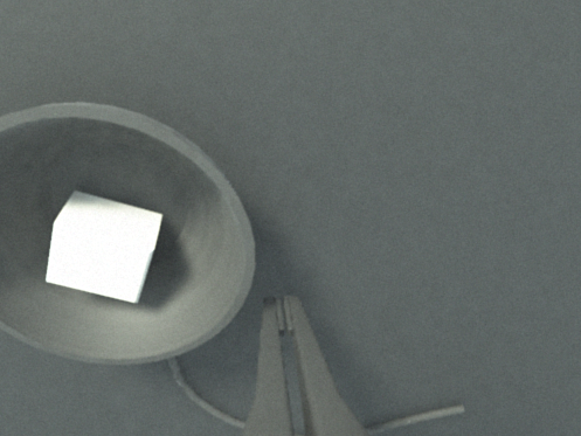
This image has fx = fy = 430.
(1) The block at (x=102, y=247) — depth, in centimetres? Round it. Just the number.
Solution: 13
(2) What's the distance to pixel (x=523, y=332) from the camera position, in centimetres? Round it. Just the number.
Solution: 22
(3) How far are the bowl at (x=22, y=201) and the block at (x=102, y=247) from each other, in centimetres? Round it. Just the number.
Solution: 4
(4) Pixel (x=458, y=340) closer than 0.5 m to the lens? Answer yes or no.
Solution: yes
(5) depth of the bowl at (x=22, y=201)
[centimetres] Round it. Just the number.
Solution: 14
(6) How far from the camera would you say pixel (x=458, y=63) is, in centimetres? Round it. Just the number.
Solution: 14
